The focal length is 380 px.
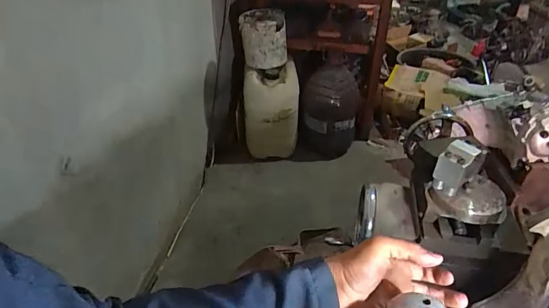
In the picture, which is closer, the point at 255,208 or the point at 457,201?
the point at 457,201

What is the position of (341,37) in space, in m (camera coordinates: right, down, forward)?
(0.301, -0.522, 1.711)

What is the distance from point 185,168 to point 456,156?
4.387 ft

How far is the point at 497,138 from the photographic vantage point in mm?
1639

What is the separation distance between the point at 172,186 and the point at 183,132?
0.849ft

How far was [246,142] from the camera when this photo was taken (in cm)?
186.5

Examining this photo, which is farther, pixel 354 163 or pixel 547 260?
pixel 354 163

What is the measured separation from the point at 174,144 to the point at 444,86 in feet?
4.75

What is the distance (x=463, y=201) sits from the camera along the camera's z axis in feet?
1.86

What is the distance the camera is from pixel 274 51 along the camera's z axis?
1567 millimetres

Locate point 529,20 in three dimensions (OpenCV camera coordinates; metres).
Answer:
(1.399, -0.731, 2.064)

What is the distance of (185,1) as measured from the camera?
102.9cm

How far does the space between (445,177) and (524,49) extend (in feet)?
6.79

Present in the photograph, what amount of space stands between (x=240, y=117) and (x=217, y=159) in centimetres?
30.0

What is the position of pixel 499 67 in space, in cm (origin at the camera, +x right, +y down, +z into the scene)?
(138.4, -53.3, 231.5)

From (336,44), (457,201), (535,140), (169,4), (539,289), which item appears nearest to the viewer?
(539,289)

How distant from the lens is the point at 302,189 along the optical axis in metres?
1.69

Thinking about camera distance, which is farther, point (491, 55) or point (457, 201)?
point (491, 55)

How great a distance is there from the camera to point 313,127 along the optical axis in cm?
187.8

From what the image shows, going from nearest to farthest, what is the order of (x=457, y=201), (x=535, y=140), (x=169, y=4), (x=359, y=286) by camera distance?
(x=359, y=286)
(x=457, y=201)
(x=169, y=4)
(x=535, y=140)

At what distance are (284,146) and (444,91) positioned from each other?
934 mm

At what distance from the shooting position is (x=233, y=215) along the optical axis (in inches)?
64.12

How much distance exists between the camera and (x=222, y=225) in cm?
162.4
